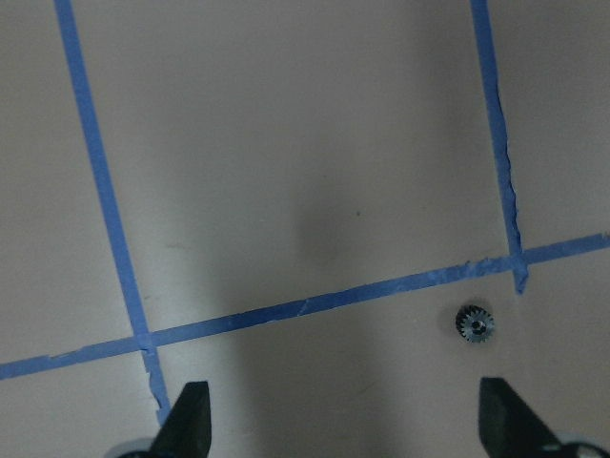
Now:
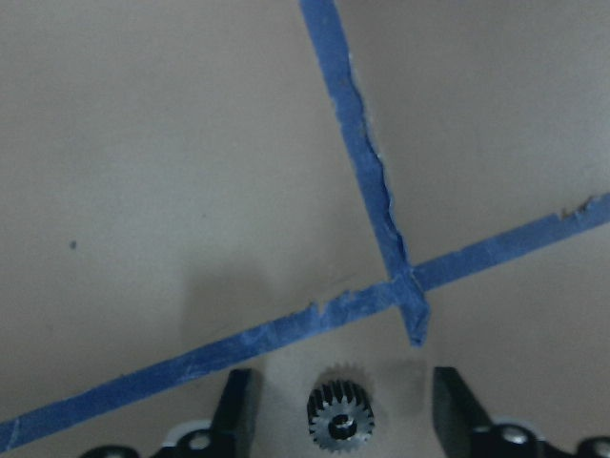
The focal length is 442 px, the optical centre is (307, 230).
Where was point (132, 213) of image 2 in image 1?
[389, 202]
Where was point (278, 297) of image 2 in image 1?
[451, 255]
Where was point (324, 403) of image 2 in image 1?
[467, 315]
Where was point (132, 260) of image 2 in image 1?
[383, 225]
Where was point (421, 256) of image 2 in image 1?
[529, 245]
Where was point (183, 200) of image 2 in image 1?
[414, 199]
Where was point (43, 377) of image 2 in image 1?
[325, 279]
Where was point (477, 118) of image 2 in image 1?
[565, 179]
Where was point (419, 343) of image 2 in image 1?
[521, 292]
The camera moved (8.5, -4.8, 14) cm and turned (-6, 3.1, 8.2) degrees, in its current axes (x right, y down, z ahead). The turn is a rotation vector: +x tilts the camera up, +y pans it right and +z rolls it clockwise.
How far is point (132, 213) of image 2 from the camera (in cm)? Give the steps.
Match in image 1: (389, 202)
Lens distortion: small
With the camera's turn undone = (389, 202) rotated by (6, -3.1, -8.2) degrees = (357, 146)
Disparity in x = 357 - 132 = 225 px
Pixels from centre = 357 - 307 = 50 px
Depth = (focal length · move right - pixels from centre · move ahead) / disparity = (442 · 8.5 - 50 · 14) / 225 = (3757 - 700) / 225 = 3057 / 225 = 13.6 cm
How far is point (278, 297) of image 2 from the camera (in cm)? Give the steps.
Match in image 1: (451, 255)
Lens distortion: small
With the camera's turn undone = (451, 255) rotated by (6, -3.1, -8.2) degrees = (424, 190)
Disparity in x = 424 - 278 = 146 px
Pixels from centre = 424 - 307 = 117 px
Depth = (focal length · move right - pixels from centre · move ahead) / disparity = (442 · 8.5 - 117 · 14) / 146 = (3757 - 1638) / 146 = 2119 / 146 = 14.5 cm
